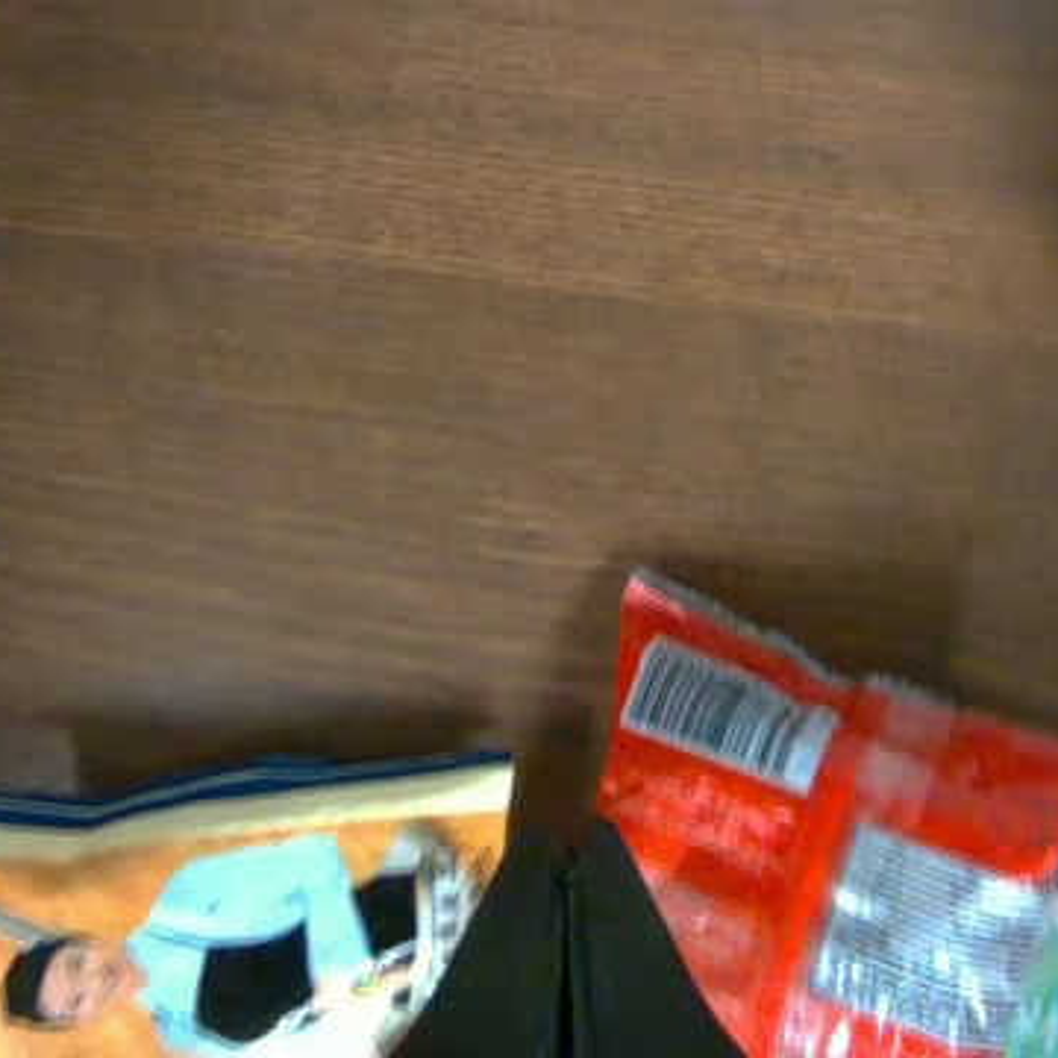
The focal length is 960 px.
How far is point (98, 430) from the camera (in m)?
0.239
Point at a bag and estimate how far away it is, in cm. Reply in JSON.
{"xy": [216, 912], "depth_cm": 19.7}
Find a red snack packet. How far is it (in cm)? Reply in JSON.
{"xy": [850, 821], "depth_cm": 19.8}
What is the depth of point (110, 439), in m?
0.239
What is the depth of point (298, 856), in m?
0.202
